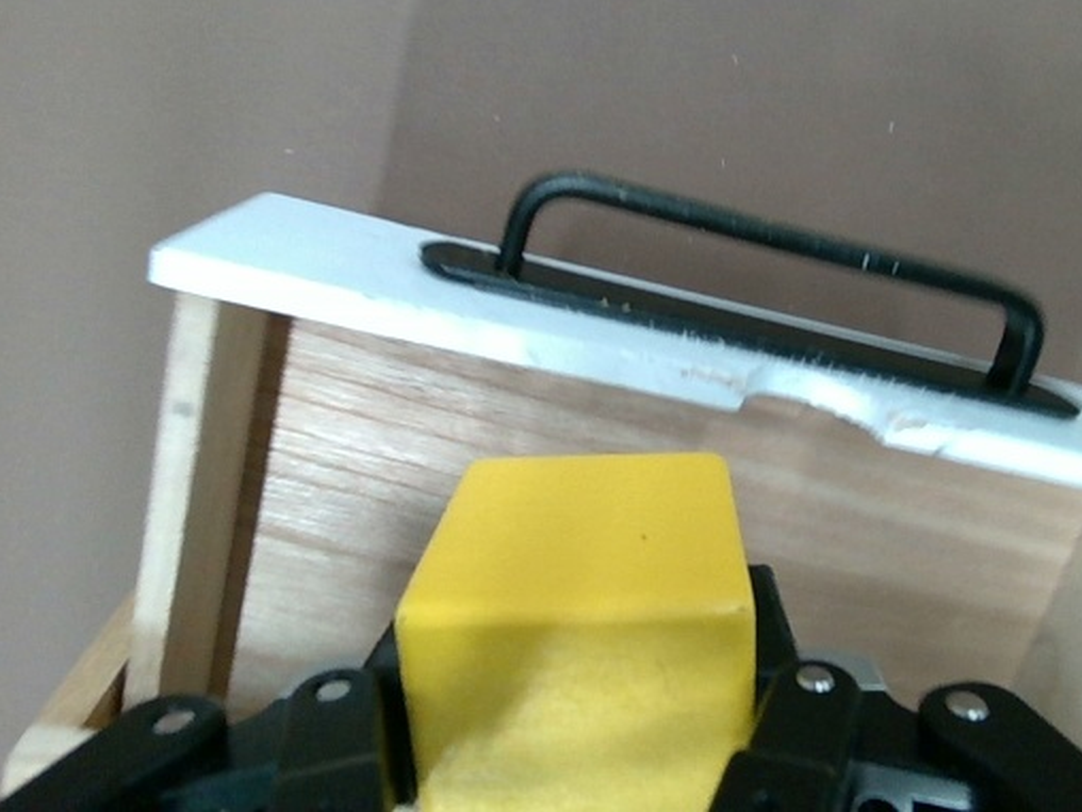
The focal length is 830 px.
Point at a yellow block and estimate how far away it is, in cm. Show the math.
Position in the image: (576, 614)
Edges: (397, 632), (752, 632)
Size in the image = 752 - 397 = 355 px
Real size ≈ 5.1 cm
Distance from the camera = focal length × real size / size in the image = 830 × 5.1 / 355 = 11.9 cm
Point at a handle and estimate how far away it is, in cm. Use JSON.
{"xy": [1021, 342], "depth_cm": 23.6}
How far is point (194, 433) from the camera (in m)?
0.203
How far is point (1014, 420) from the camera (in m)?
0.226
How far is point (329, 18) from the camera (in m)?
0.333
